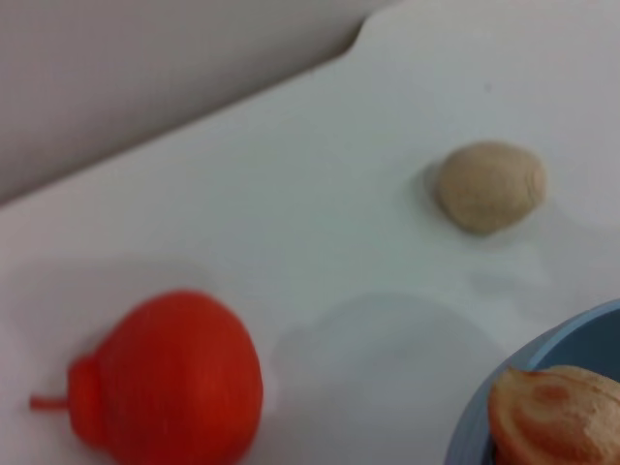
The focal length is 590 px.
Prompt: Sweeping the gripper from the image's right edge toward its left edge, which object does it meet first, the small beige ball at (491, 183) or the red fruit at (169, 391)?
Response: the small beige ball

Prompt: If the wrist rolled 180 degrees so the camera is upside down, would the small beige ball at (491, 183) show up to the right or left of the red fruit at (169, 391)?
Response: left

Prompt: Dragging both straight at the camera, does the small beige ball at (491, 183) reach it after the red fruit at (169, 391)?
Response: yes

